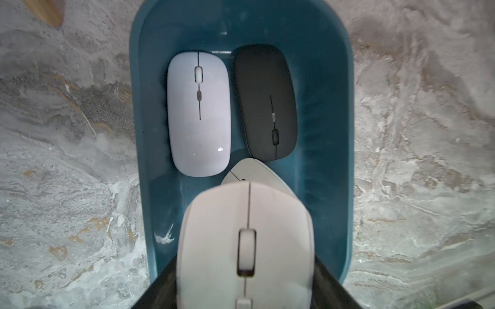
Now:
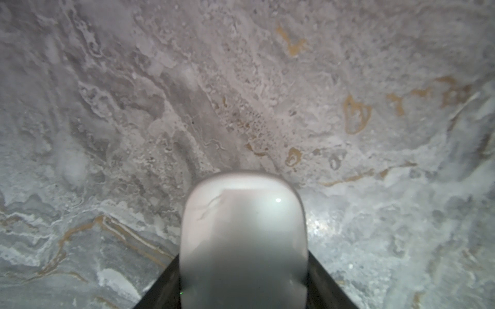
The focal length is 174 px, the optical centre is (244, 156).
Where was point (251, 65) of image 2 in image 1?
out of view
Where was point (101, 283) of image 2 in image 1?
out of view
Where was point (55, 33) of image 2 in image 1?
out of view
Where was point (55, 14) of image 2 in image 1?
out of view
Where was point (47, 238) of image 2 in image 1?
out of view
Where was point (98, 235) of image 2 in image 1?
out of view
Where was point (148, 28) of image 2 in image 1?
out of view
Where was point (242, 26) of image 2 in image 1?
out of view
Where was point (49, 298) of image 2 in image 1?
out of view
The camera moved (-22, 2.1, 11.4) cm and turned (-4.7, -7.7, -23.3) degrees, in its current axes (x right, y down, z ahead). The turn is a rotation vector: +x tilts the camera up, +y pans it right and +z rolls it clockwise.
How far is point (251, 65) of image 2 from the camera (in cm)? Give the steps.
In image 1: out of view, so can't triangulate
Depth by eye ≈ 7.7 cm
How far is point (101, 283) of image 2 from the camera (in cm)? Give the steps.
In image 1: out of view, so can't triangulate
Depth by eye ≈ 9.9 cm
